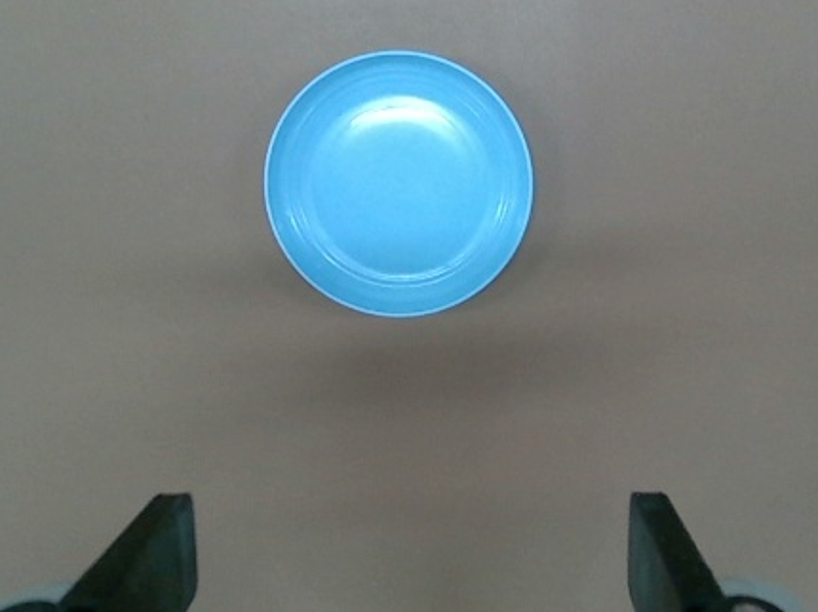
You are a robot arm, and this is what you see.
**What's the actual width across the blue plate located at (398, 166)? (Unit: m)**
0.196 m.

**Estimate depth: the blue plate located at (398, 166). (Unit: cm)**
55.8 cm.

